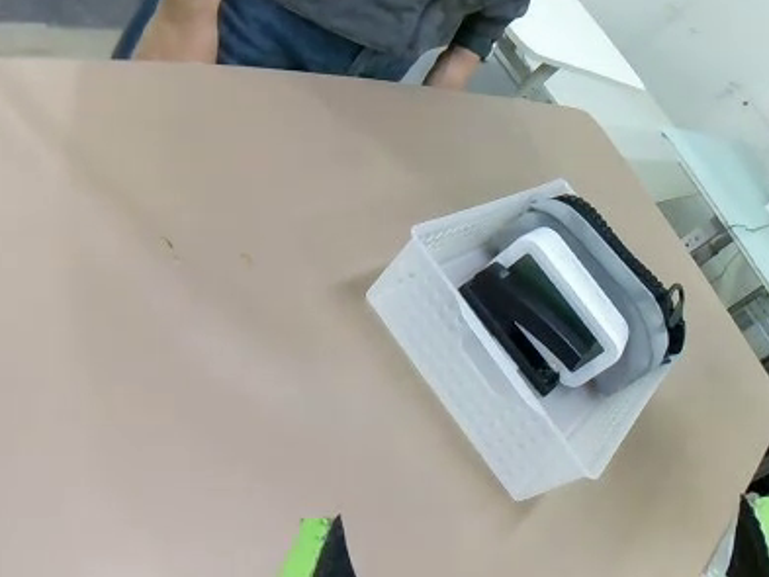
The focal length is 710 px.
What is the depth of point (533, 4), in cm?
138.8
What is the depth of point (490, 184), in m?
0.758
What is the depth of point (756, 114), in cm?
333.0
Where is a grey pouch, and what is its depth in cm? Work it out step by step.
Location: (650, 308)
Opposite edges: (540, 202), (657, 366)
Span in pixels = √((657 − 540)² + (366 − 202)²) = 201 px
True span ≈ 18.3 cm
Distance from the camera = focal length × true span ÷ span in pixels = 710 × 18.3 ÷ 201 = 64.6 cm
